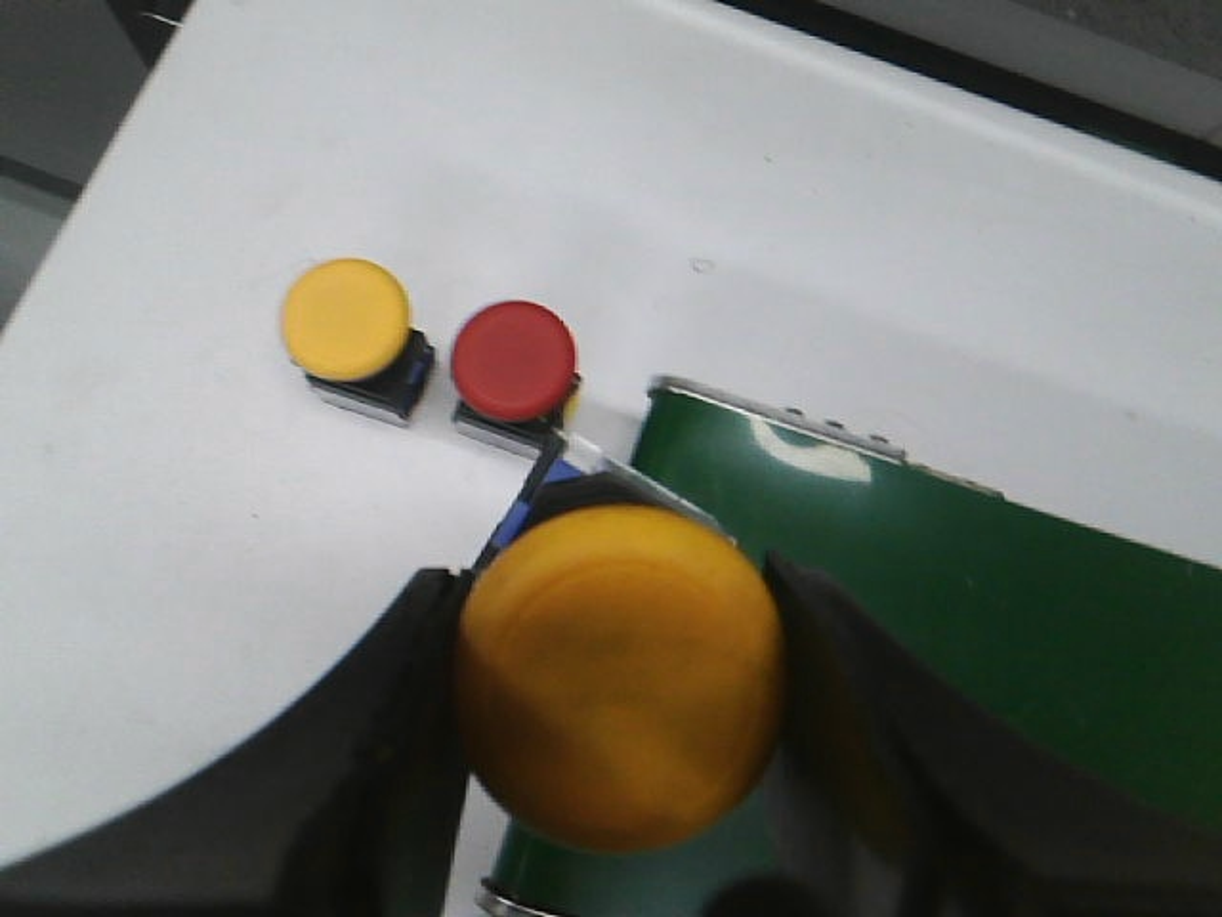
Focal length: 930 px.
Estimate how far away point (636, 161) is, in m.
0.38
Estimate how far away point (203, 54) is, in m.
0.38
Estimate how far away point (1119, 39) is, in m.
0.35
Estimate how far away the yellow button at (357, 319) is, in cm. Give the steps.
Actual span ≈ 3.6 cm
Edges: (283, 319), (409, 319)
Apparent span = 409 - 283 = 126 px
Distance from the camera = focal length · actual span / apparent span = 930 · 3.6 / 126 = 26.6 cm
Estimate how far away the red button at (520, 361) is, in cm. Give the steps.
Actual span ≈ 3.7 cm
Edges: (451, 361), (575, 361)
Apparent span = 575 - 451 = 124 px
Distance from the camera = focal length · actual span / apparent span = 930 · 3.7 / 124 = 27.8 cm
